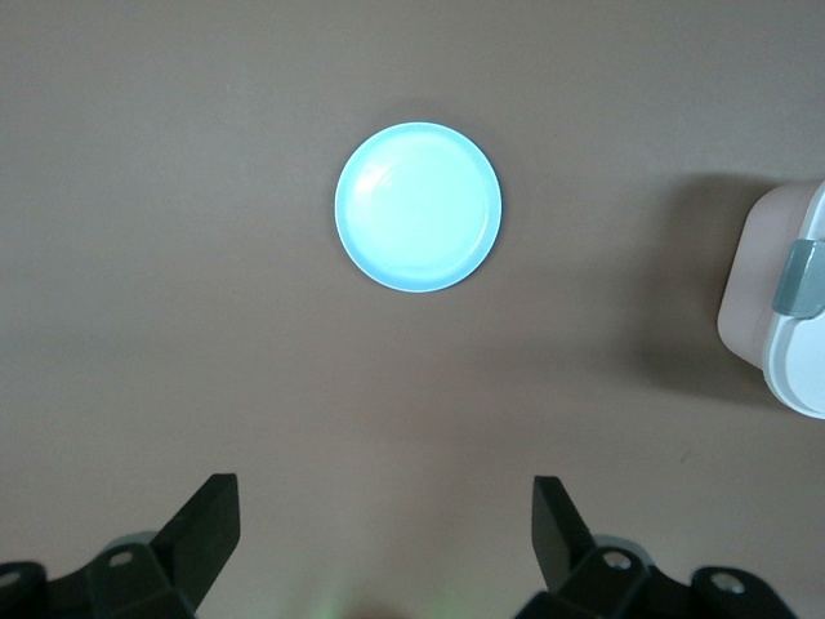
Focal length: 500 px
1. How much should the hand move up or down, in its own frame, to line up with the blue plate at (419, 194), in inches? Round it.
up: 6 in
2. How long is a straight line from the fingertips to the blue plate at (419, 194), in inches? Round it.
17 in
